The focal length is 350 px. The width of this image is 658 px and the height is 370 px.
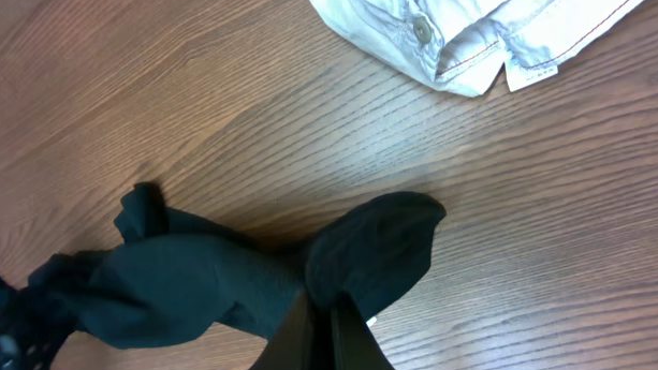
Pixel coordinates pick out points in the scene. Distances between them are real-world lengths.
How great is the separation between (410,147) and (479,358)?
220mm

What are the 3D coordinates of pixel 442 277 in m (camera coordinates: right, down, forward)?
(0.112, 0.091, 0.346)

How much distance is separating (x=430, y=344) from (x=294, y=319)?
1.100ft

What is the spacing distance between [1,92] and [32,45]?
0.097 meters

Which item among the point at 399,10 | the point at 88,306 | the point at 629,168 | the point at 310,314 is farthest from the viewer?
the point at 88,306

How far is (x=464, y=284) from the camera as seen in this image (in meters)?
0.341

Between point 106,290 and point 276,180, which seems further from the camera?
point 106,290

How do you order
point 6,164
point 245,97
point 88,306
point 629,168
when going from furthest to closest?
point 6,164 > point 88,306 > point 245,97 > point 629,168

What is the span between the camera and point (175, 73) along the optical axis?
15.96 inches

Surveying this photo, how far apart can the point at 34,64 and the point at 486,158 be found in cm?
59.1

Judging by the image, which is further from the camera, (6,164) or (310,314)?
(6,164)

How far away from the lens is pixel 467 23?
0.721 feet

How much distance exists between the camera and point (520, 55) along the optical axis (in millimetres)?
250

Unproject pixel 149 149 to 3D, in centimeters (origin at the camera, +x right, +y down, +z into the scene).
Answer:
(-22.5, -4.5, 43.0)

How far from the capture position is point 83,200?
0.476 m

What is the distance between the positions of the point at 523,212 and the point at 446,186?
71 mm

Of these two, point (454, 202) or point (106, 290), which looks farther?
point (106, 290)

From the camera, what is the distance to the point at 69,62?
0.451 metres

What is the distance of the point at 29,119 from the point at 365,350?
0.623 metres

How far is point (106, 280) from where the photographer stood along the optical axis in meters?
0.454

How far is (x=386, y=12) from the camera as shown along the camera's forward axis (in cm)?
24.7

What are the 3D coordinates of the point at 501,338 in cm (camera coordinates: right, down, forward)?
(16.6, 14.8, 33.8)

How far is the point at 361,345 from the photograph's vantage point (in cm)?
6.3
